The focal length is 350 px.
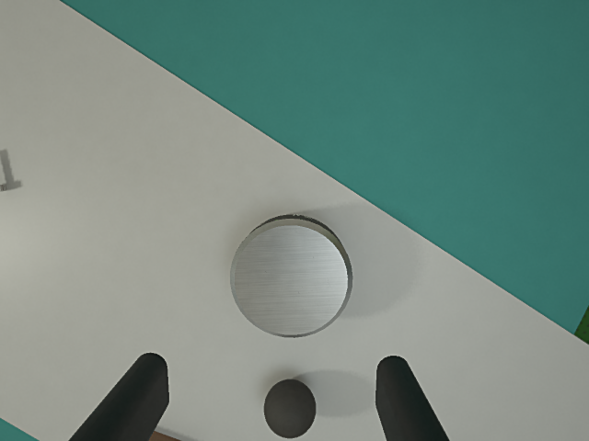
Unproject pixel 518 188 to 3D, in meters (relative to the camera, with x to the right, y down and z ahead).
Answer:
(0.167, -0.024, 0.258)

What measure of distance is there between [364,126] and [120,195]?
7.60 inches

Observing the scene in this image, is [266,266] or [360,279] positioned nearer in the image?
[266,266]

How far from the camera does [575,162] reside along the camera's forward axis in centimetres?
25.5

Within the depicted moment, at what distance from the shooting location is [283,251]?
0.764 feet

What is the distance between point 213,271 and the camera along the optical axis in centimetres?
27.2

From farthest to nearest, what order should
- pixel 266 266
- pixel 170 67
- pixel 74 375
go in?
pixel 74 375
pixel 170 67
pixel 266 266

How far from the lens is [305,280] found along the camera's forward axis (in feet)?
0.77

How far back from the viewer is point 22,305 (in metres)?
0.28

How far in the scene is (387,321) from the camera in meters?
0.27

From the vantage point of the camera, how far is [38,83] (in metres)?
0.26

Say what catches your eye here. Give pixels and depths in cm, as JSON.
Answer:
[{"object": "ball", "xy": [290, 409], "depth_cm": 24.5}, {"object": "can", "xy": [291, 277], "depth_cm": 23.5}]

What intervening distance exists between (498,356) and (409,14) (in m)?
0.27

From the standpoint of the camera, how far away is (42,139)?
0.863 ft

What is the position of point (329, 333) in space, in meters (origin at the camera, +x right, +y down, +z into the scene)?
(0.027, 0.090, 0.276)

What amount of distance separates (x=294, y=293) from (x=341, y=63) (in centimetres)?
16.8

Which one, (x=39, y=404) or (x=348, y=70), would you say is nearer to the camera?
(x=348, y=70)

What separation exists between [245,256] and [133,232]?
100 millimetres
